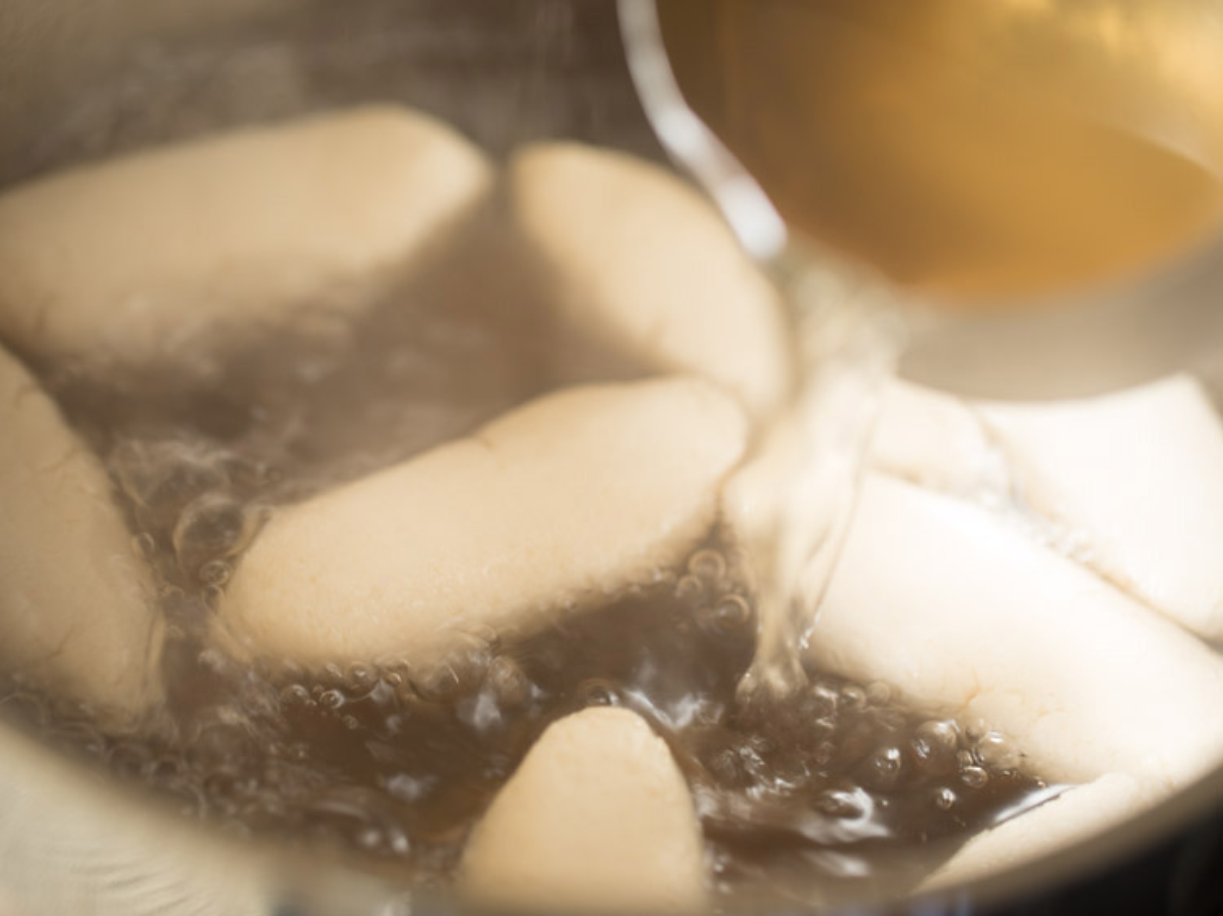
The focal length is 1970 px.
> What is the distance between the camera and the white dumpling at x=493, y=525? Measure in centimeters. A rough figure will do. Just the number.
28
